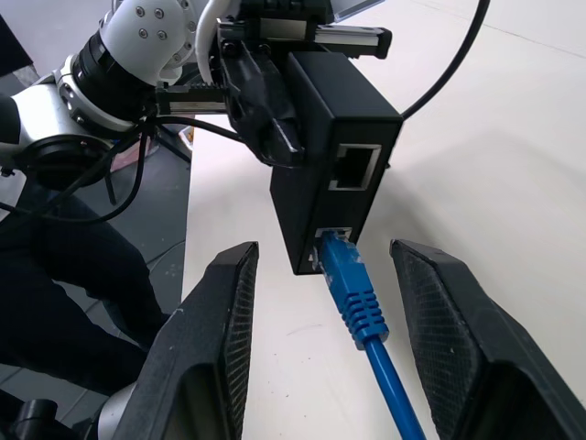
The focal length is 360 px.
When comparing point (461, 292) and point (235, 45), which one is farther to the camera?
point (235, 45)

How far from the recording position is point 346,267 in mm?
110

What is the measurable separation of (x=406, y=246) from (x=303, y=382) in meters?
0.127

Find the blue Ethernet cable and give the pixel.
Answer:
[352, 289]

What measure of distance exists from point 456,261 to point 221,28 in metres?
0.115

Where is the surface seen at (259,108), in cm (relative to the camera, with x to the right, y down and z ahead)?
(-1.0, -3.5, 11.3)

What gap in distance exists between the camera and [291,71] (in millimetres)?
114

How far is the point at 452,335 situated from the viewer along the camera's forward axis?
0.214 ft

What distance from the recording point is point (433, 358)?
0.240ft

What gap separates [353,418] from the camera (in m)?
0.172

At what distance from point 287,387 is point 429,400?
13.2cm

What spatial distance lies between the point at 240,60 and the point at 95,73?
149mm

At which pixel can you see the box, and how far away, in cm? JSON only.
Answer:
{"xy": [333, 156], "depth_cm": 10.1}

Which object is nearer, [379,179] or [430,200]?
[379,179]

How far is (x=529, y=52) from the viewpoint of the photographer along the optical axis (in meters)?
0.329

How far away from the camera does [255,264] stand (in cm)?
10.6

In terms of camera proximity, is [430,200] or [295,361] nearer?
[295,361]

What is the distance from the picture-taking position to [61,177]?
260mm

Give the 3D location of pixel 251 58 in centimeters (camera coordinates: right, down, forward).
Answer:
(-1.4, -5.6, 12.5)
